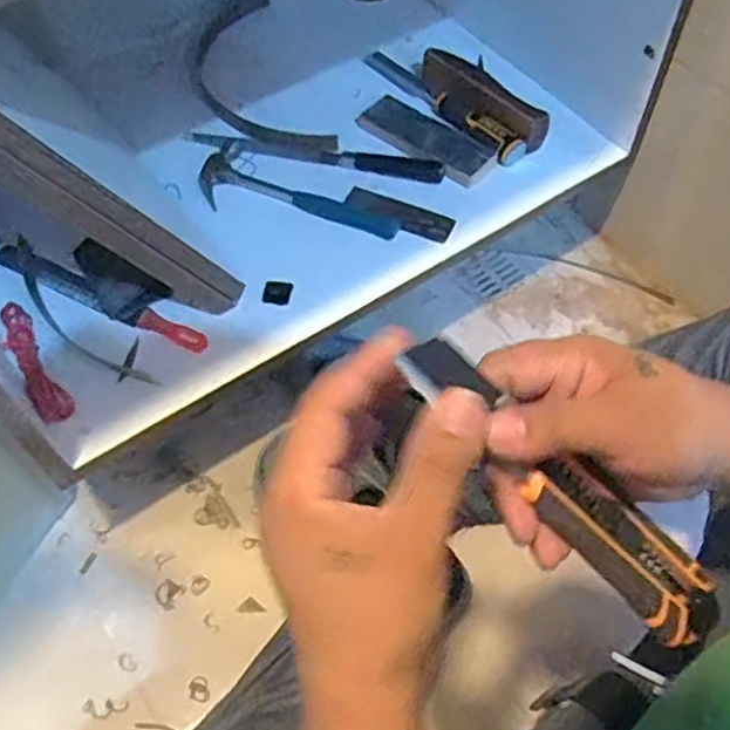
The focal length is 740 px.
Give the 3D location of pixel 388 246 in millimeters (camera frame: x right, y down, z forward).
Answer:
(29, -137, 872)

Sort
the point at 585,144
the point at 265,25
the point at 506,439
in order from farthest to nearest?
the point at 265,25 → the point at 585,144 → the point at 506,439

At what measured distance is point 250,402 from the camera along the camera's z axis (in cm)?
90.9

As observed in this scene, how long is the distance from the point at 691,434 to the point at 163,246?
1.744ft

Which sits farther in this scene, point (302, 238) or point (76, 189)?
point (302, 238)

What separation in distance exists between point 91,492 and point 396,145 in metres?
0.559

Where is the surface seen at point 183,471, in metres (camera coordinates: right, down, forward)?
(-0.218, 0.130, 0.897)

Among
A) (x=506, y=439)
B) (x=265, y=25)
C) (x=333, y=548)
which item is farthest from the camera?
(x=265, y=25)

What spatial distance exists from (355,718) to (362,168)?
0.770 m

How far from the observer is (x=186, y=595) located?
2.672ft

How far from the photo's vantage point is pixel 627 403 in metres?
0.308

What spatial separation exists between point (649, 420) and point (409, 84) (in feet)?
2.670

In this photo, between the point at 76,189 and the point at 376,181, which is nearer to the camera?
the point at 76,189

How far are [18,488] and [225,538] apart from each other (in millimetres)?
247

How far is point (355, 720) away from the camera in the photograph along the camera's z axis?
25.7 cm

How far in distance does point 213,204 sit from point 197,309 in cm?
16.0

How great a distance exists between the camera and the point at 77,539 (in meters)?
0.849

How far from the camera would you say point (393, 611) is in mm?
260

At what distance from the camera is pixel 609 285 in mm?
1051

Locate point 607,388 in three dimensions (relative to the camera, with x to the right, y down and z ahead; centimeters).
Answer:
(10.5, 1.0, 31.2)

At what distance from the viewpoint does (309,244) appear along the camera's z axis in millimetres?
875

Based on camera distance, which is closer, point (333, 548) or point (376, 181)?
point (333, 548)

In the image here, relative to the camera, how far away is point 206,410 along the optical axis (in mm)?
902
